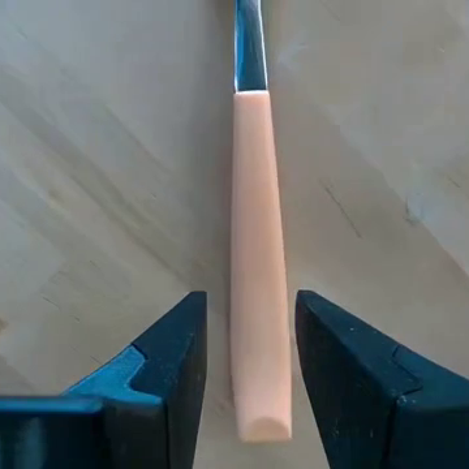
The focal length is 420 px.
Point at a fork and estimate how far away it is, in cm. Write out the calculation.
Position in the image: (257, 248)
Opposite edges: (230, 221), (280, 220)
Apparent size = √((280 − 230)² + (221 − 220)²) = 50 px
Real size ≈ 1.5 cm
Distance from the camera = focal length × real size ÷ apparent size = 420 × 1.5 ÷ 50 = 12.6 cm
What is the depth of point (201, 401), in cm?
9.2
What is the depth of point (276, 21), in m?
0.12
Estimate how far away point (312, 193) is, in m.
0.13
